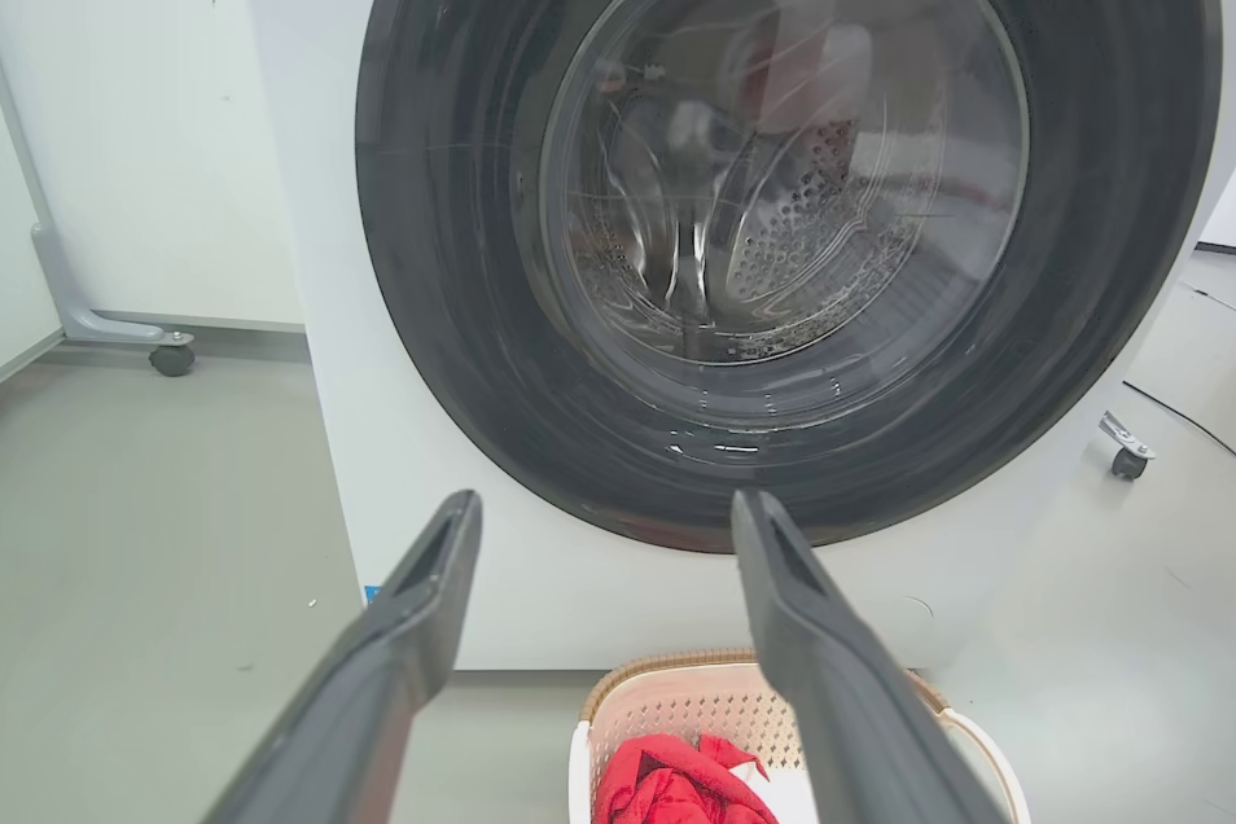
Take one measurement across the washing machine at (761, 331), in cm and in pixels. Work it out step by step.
Physical size ≈ 56.0 cm
Endpoints: (307, 331), (1138, 331)
Apparent size = 1138 - 307 = 831 px
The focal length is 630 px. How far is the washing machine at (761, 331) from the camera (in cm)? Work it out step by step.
Distance = focal length * physical size / apparent size = 630 * 56.0 / 831 = 42.5 cm
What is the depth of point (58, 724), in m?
0.573
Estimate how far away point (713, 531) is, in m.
0.482
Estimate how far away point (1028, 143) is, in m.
0.367
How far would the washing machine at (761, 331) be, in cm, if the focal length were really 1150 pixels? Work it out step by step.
Distance = focal length * physical size / apparent size = 1150 * 56.0 / 831 = 77.5 cm
